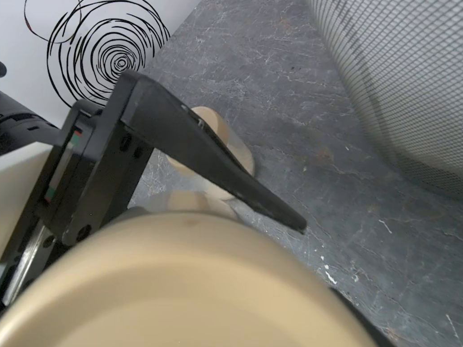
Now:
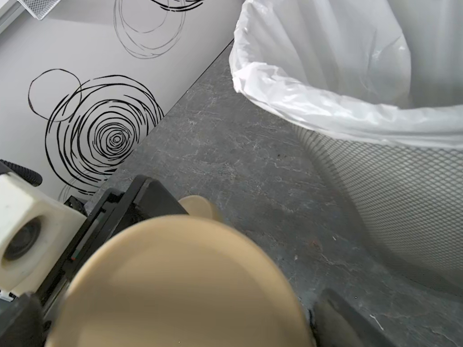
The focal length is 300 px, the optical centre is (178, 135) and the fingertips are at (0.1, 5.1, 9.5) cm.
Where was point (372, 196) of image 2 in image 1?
[400, 76]
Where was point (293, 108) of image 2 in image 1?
out of view
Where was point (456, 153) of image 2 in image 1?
out of view
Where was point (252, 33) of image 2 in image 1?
out of view
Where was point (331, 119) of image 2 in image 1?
out of view
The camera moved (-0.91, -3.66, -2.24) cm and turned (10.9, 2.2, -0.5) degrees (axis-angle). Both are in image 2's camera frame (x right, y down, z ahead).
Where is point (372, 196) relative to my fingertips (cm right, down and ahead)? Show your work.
In image 1: (400, 76)
Lens distortion: small, but non-square pixels can throw off triangulation
Depth by eye ≈ 21.3 cm
Right of the camera ≈ 13.8 cm
Down from the camera ≈ 4.1 cm
From the fingertips = (right, down, depth) - fingertips = (13.8, 4.1, 21.3) - (0.1, 5.1, 9.5) = (13.7, -1.0, 11.8) cm
Is that point where the fingertips would close? no
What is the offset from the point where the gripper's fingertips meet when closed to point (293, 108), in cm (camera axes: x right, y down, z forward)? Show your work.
In image 1: out of view, so can't triangulate
Depth by eye ≈ 16.5 cm
Right of the camera ≈ 6.3 cm
Down from the camera ≈ -1.3 cm
From the fingertips = (right, down, depth) - fingertips = (6.3, -1.3, 16.5) - (0.1, 5.1, 9.5) = (6.2, -6.4, 7.0) cm
Is that point where the fingertips would close? no
